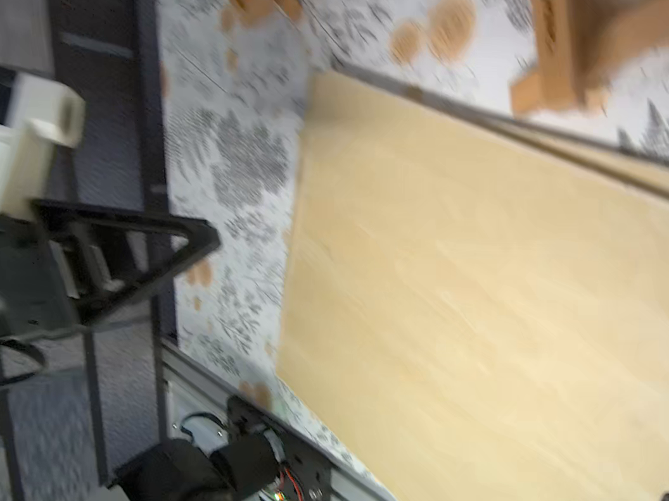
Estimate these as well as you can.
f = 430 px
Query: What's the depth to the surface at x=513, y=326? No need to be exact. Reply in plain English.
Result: I'd say 27 centimetres.
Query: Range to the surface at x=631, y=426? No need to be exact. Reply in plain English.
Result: It's 21 centimetres away.
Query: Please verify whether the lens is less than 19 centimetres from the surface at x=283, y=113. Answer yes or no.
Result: No
